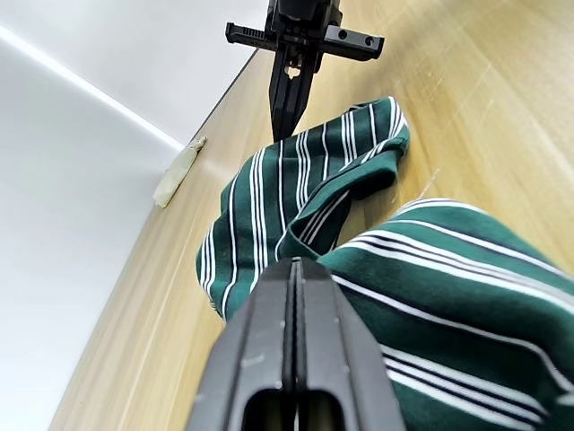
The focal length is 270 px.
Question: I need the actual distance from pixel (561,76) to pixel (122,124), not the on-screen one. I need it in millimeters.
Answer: Looks like 1005 millimeters.

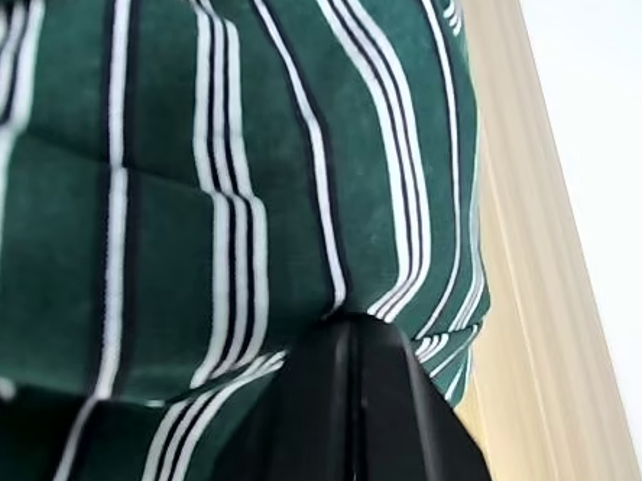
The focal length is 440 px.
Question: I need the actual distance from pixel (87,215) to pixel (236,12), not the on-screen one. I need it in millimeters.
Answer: Looks like 62 millimeters.

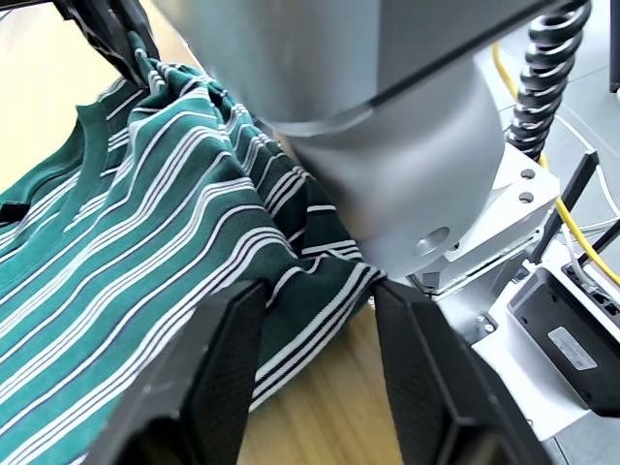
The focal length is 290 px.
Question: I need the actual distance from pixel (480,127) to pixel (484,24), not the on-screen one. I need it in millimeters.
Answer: Looks like 66 millimeters.

